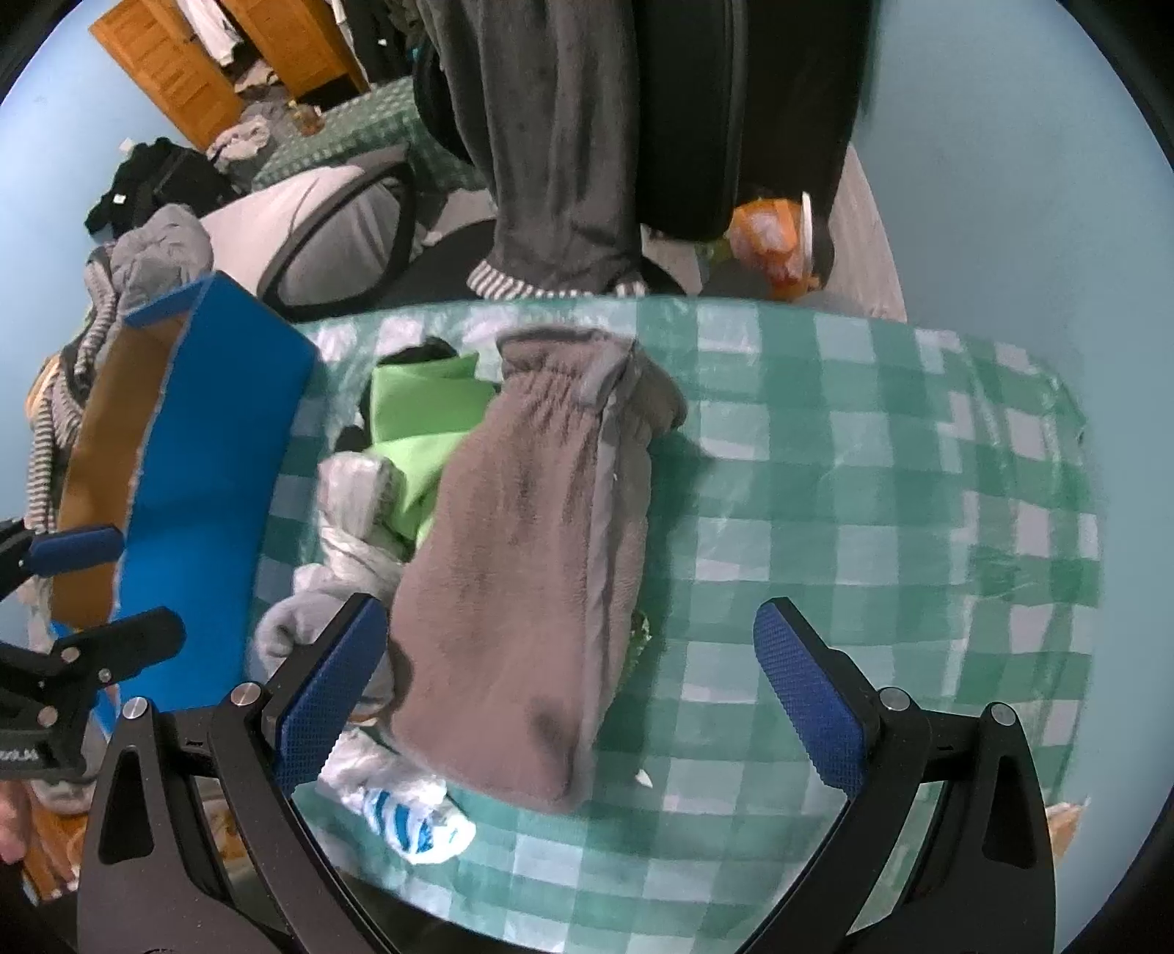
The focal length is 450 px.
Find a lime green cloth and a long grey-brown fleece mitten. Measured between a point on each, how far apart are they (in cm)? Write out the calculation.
Lime green cloth: at (417, 434), depth ≈ 23.1 cm
Long grey-brown fleece mitten: at (527, 580), depth ≈ 17.6 cm
Offset in the image plane ≈ 8.9 cm
Depth offset = 23.1 − 17.6 = 5.5 cm
Straight-line distance = √(offset in the image plane² + depth offset²) = √(8.9² + 5.5²) = 10.5 cm
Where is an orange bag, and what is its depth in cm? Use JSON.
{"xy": [770, 236], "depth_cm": 64.3}
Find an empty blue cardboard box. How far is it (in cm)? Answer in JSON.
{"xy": [211, 453], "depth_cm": 21.8}
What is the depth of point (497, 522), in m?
0.18
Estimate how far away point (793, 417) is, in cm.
21.2
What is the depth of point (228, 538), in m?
0.24
